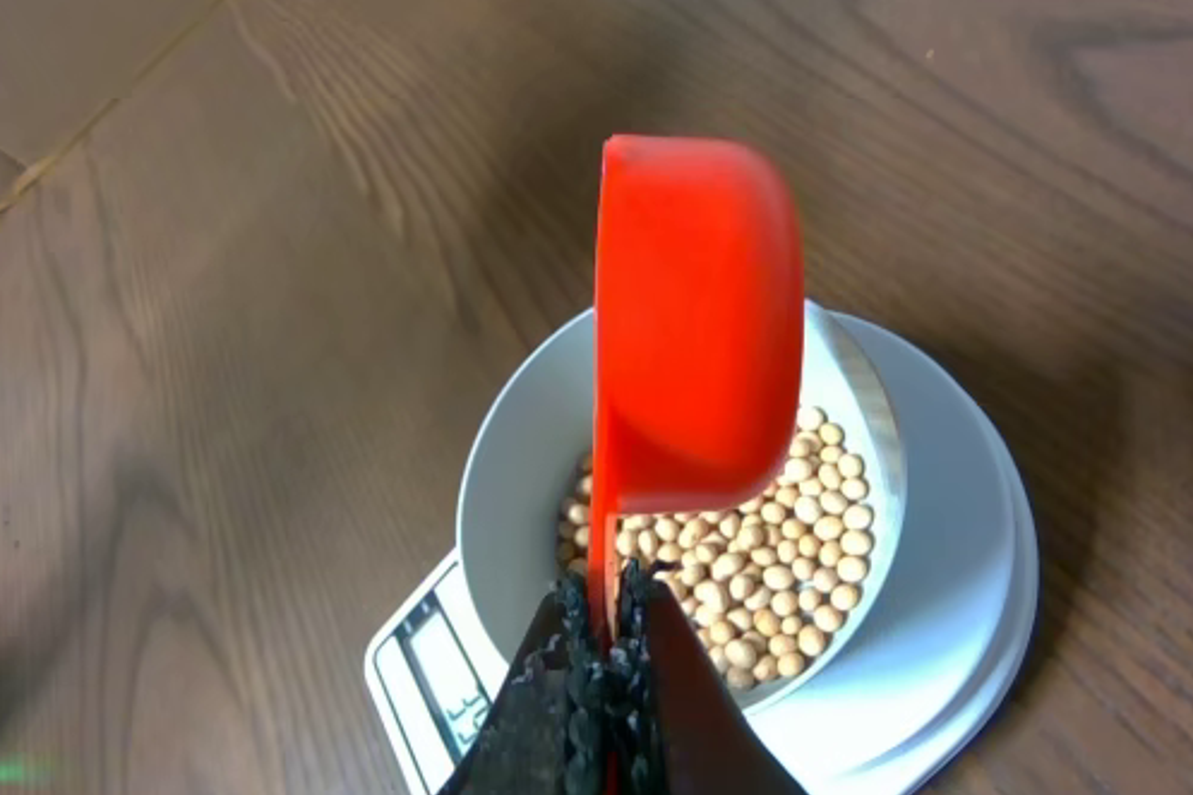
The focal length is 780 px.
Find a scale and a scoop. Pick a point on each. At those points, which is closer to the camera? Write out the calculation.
Scale: at (867, 728), depth ≈ 19.2 cm
Scoop: at (697, 282), depth ≈ 10.2 cm
Compare the depths: 10.2 < 19.2
Closer to the camera: scoop
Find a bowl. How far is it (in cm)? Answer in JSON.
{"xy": [536, 428], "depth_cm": 23.9}
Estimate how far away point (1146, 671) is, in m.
0.200
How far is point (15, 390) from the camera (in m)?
0.582
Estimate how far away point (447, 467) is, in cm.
34.5
